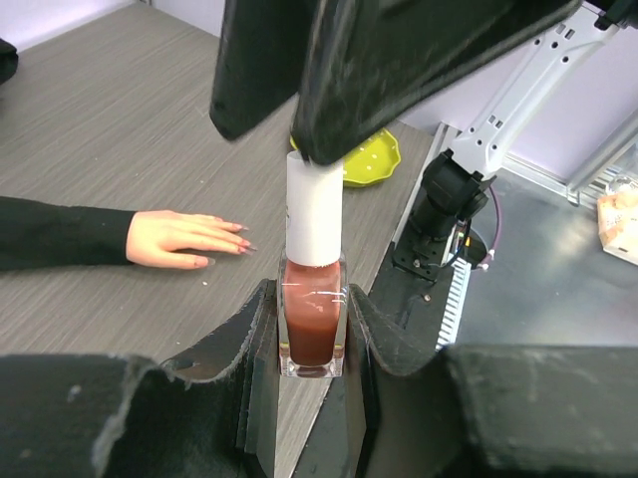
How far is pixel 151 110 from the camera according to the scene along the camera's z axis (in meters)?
0.64

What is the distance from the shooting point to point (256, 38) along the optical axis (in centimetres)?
12.0

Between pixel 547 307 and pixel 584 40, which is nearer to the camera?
pixel 584 40

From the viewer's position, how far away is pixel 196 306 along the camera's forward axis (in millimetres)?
461

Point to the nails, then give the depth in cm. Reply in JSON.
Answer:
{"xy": [239, 226], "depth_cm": 53.2}

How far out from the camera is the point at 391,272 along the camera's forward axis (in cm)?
55.5

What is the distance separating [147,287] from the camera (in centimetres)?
46.0

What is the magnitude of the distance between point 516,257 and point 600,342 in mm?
165

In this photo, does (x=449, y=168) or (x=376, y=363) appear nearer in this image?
(x=376, y=363)

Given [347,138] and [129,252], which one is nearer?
[347,138]

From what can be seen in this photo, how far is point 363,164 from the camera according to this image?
0.67 metres

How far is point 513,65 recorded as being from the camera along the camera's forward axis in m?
0.69

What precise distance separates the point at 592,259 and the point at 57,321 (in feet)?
2.61

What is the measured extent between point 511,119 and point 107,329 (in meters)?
0.51

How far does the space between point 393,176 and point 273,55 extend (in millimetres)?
575

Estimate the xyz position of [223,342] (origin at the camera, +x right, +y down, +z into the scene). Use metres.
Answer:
(-0.022, 0.023, 0.089)

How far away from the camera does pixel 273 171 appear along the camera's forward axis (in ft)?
2.04

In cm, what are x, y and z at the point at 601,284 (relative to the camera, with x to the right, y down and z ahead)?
(46.5, 7.1, 63.8)
